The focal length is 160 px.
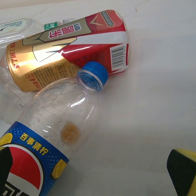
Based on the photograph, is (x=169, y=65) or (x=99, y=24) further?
(x=169, y=65)

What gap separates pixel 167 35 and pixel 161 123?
157 mm

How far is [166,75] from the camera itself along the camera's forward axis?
0.207m

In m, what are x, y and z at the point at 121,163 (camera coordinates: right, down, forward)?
(0.022, 0.061, 0.149)

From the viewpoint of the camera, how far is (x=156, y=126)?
16.7 centimetres

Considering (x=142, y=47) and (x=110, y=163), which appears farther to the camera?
(x=142, y=47)

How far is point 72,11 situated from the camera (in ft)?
1.134

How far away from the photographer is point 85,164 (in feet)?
0.497

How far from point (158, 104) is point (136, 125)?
37 mm

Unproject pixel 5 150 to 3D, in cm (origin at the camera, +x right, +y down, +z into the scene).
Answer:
(-5.2, 3.0, 8.6)

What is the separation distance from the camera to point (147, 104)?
0.184 meters

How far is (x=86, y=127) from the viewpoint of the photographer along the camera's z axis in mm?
174

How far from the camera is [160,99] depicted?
0.186 m

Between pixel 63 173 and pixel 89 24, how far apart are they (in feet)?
0.517

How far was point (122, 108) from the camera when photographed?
0.606ft

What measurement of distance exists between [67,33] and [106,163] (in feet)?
0.462

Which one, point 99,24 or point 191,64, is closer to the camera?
point 99,24
